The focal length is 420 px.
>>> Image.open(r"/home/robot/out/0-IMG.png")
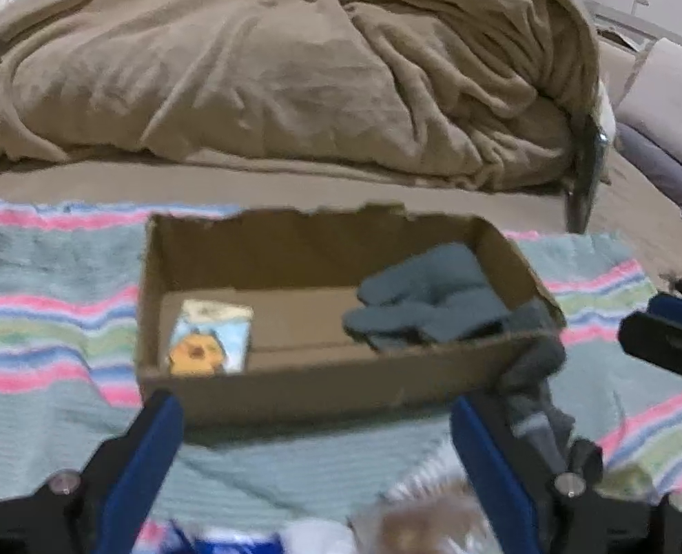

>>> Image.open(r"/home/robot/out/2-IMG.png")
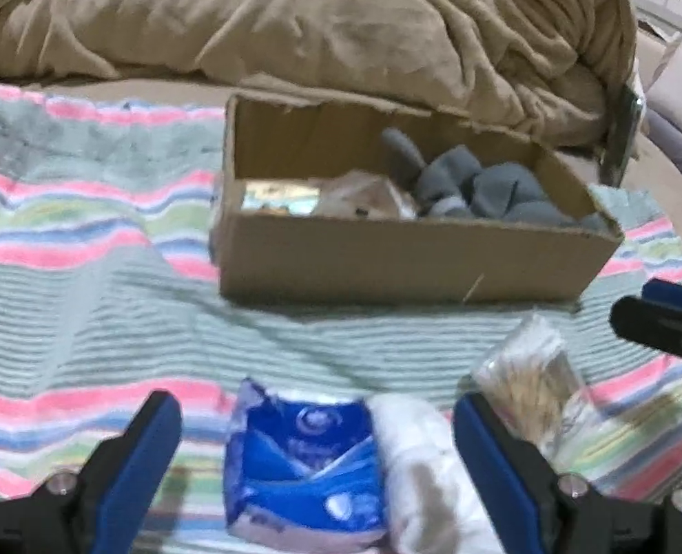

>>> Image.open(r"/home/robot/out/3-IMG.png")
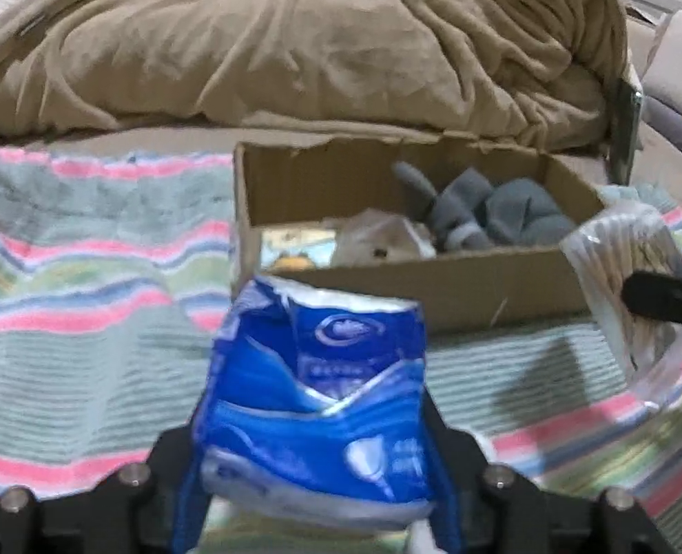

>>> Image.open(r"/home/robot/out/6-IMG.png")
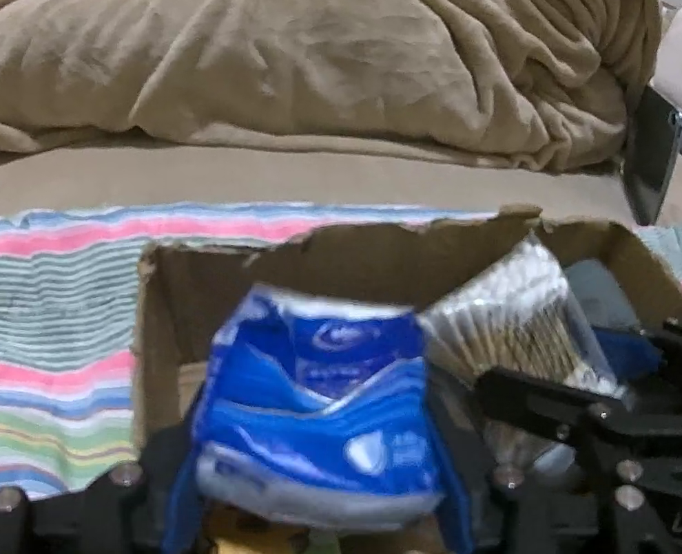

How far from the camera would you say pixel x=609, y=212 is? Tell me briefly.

In camera coordinates, pixel x=609, y=212 has a depth of 45.6 cm.

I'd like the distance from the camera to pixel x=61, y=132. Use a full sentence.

The distance from the camera to pixel x=61, y=132 comes out to 32.2 cm.

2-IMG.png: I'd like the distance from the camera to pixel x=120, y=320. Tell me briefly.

The range from the camera to pixel x=120, y=320 is 18.1 cm.

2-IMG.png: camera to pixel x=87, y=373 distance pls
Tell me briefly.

Pixel x=87, y=373 appears at a camera distance of 16.8 cm.

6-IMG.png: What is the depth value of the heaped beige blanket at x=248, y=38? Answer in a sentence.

The heaped beige blanket at x=248, y=38 has a depth from the camera of 31.4 cm.

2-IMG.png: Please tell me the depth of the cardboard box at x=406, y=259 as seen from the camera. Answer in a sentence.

The range from the camera to the cardboard box at x=406, y=259 is 21.0 cm.

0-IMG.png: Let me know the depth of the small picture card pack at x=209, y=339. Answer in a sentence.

The distance between the lens and the small picture card pack at x=209, y=339 is 23.1 cm.

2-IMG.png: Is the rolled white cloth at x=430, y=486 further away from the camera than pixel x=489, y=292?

No

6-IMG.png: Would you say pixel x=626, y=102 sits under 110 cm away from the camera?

Yes

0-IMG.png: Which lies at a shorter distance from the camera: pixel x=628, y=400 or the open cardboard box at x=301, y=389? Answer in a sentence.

Of pixel x=628, y=400 and the open cardboard box at x=301, y=389, the camera is closer to the open cardboard box at x=301, y=389.

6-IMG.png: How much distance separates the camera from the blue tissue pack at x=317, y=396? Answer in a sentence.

In camera coordinates, the blue tissue pack at x=317, y=396 has a depth of 9.3 cm.

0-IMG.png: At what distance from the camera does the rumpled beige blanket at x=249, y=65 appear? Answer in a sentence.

Measured from the camera, the rumpled beige blanket at x=249, y=65 is 44.2 cm away.

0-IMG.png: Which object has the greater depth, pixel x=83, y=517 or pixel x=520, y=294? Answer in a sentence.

Of pixel x=83, y=517 and pixel x=520, y=294, the more distant from the viewpoint is pixel x=520, y=294.

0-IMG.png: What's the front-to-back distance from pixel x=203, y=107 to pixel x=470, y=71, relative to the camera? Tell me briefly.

The extra depth of pixel x=470, y=71 over pixel x=203, y=107 is 7.1 cm.

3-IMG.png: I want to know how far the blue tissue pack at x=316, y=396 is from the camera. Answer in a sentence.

From where the picture was taken, the blue tissue pack at x=316, y=396 is about 9.3 cm away.

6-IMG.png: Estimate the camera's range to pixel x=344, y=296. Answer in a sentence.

Judging by eye, pixel x=344, y=296 is 17.8 cm from the camera.

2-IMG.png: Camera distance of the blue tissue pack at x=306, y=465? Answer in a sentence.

The blue tissue pack at x=306, y=465 appears at a camera distance of 14.3 cm.

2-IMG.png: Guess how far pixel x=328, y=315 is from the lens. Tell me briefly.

Pixel x=328, y=315 sits 21.9 cm from the camera.

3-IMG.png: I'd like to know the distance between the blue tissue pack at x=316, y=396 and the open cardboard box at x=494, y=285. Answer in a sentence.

Measured point to point, the blue tissue pack at x=316, y=396 and the open cardboard box at x=494, y=285 are 15.3 cm apart.

